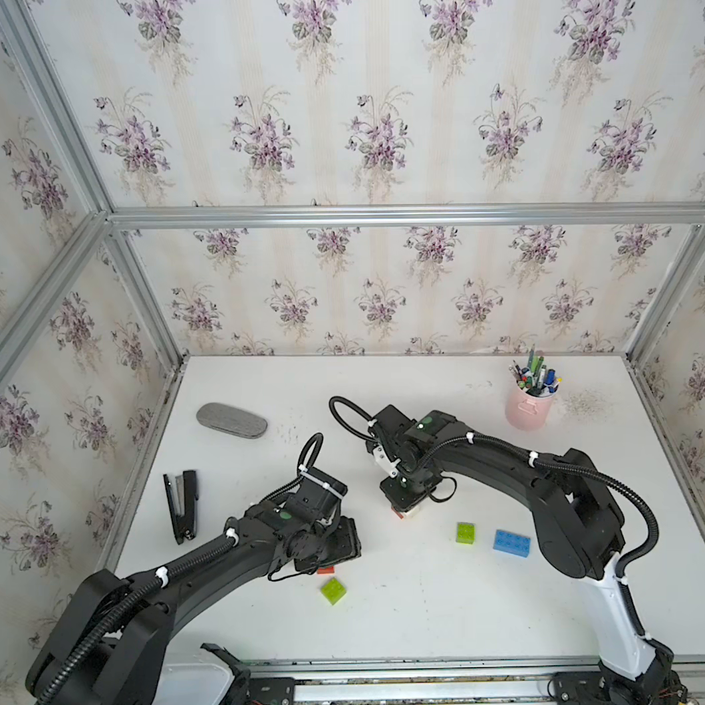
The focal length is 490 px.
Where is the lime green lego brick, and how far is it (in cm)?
(333, 590), 84.0 cm
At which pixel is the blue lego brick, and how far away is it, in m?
(504, 541), 0.897 m
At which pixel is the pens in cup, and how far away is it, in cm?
(535, 380), 105.8 cm
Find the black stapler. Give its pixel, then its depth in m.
(183, 488), 0.952 m
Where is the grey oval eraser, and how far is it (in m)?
(229, 418), 1.046 m
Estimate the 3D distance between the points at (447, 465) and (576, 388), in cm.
62.1
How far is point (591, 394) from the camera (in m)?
1.15
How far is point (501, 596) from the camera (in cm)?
86.0
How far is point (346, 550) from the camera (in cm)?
76.3
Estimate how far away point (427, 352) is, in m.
1.25
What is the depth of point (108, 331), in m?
0.99
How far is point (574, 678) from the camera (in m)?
0.76
